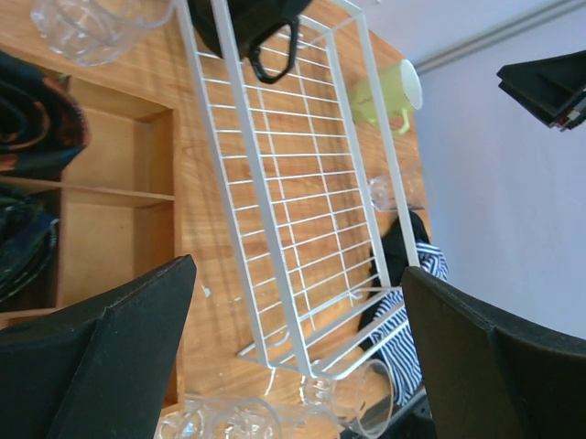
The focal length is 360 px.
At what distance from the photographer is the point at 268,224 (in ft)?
0.995

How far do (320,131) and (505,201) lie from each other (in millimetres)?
497

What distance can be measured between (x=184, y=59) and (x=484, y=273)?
2.509ft

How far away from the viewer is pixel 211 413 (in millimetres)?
337

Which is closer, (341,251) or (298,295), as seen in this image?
(298,295)

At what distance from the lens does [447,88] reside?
872 millimetres

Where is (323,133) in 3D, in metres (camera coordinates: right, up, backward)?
(0.040, 0.143, -0.569)

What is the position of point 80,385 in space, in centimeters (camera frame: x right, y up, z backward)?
(-4.5, -3.4, -7.3)

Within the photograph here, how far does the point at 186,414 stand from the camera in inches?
12.53

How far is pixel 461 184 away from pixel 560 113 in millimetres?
494

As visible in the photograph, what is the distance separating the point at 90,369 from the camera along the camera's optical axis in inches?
3.00

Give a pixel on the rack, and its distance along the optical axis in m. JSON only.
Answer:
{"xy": [266, 202], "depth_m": 0.301}

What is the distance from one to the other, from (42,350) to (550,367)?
0.088 m

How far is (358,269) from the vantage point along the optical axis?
1.921ft

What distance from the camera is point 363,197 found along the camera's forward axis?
21.08 inches

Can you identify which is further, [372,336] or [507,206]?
[507,206]

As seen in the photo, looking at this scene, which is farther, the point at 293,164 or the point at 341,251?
the point at 341,251

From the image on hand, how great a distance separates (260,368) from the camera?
40.5cm
